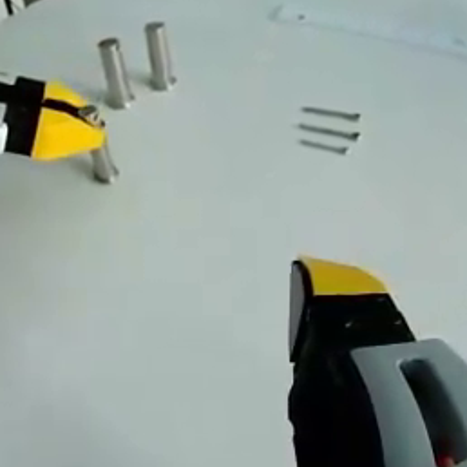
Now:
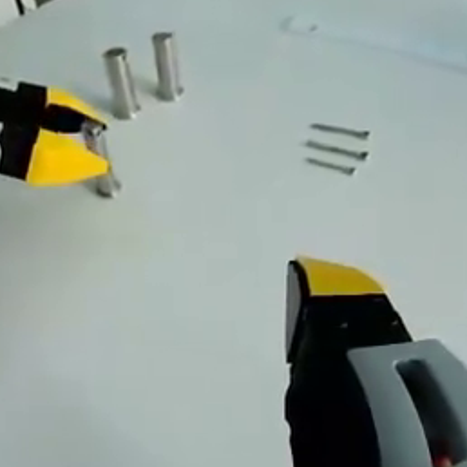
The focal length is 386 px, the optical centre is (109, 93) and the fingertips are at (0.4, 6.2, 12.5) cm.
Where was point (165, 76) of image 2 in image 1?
[158, 66]
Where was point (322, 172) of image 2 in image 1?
[314, 152]
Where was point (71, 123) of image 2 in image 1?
[70, 110]
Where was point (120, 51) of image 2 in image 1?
[113, 41]
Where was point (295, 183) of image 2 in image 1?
[288, 168]
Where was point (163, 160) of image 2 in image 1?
[159, 147]
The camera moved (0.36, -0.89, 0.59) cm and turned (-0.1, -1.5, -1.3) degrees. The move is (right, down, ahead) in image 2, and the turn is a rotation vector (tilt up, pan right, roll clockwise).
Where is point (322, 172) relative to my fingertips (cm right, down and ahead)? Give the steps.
In image 1: (314, 152)
Lens distortion: too large to triangulate
Depth ~ 24.9 cm
Right of the camera ~ 15.6 cm
Down from the camera ~ 5.8 cm
From the fingertips = (right, down, depth) - fingertips = (15.6, 5.8, 24.9) - (0.4, 6.2, 12.5) = (15.2, -0.4, 12.4) cm
Would the fingertips close on that exact spot? no
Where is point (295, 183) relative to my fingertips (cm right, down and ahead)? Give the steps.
In image 1: (288, 168)
Lens distortion: too large to triangulate
Depth ~ 24.7 cm
Right of the camera ~ 13.3 cm
Down from the camera ~ 6.4 cm
From the fingertips = (right, down, depth) - fingertips = (13.3, 6.4, 24.7) - (0.4, 6.2, 12.5) = (12.9, 0.2, 12.2) cm
Would the fingertips close on that exact spot? no
